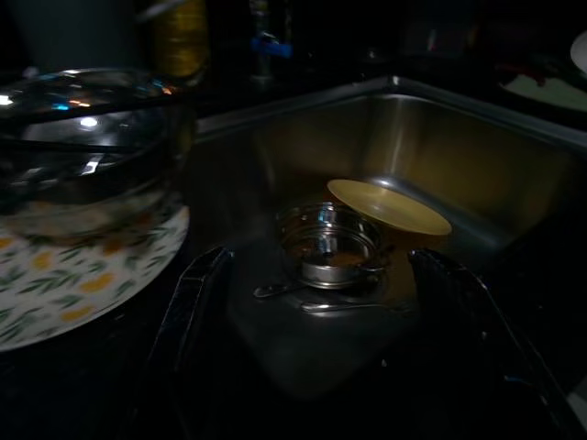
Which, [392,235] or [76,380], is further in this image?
[392,235]

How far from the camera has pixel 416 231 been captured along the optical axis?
1.856 feet

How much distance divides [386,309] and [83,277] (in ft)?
1.298

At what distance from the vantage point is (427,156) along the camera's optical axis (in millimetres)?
651

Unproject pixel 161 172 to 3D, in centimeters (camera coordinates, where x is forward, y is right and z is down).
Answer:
(24.5, -8.9, -2.9)

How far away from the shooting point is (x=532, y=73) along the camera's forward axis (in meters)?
0.610

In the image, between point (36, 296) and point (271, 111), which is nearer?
point (36, 296)

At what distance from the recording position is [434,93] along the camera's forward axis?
24.82 inches

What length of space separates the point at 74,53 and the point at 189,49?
0.537ft

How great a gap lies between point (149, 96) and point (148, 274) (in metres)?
0.147

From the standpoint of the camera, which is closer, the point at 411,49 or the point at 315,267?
the point at 315,267

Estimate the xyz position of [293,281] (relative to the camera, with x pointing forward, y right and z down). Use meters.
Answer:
(0.539, -0.004, 0.097)

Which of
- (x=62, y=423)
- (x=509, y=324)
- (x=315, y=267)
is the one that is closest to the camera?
(x=509, y=324)

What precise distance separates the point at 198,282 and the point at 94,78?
28.8cm

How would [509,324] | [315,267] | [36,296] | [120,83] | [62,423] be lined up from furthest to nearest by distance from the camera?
[315,267], [120,83], [36,296], [62,423], [509,324]

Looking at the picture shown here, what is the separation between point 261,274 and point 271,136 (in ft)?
0.683

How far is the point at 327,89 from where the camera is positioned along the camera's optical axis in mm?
612

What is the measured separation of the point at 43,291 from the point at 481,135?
590 mm

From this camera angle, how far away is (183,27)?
0.478 metres

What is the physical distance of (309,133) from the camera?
59.9 centimetres

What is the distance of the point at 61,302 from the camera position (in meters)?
0.215

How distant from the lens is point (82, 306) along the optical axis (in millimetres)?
213

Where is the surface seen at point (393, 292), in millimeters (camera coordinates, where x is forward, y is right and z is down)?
(537, 143, 113)
